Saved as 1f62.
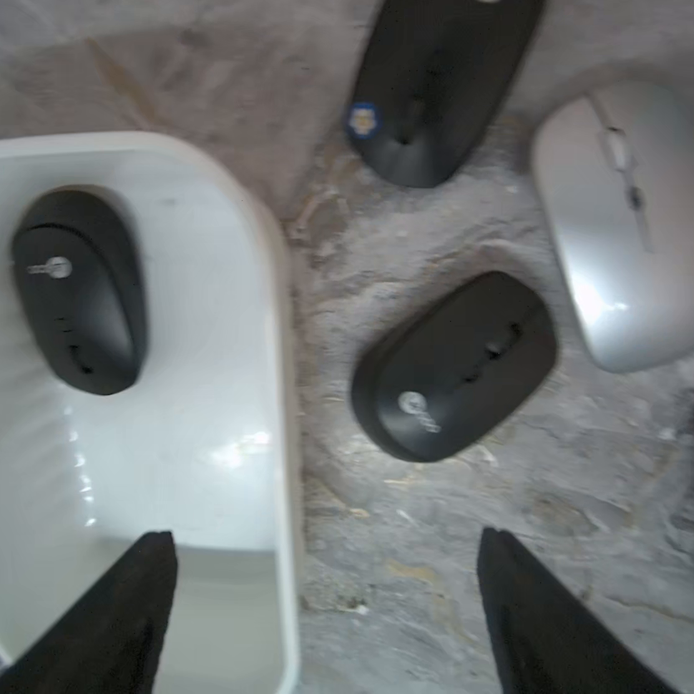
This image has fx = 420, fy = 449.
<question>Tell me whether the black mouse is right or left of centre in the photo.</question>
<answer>left</answer>
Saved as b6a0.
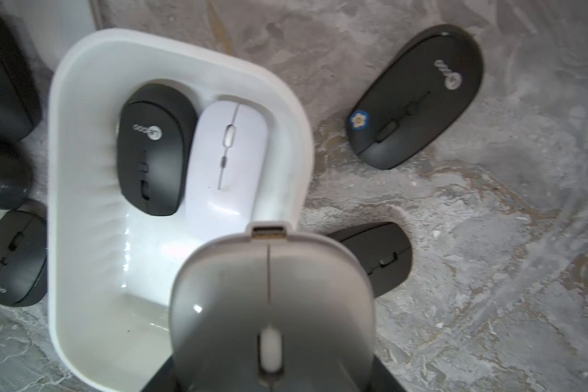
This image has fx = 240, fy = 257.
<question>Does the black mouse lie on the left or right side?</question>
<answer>right</answer>
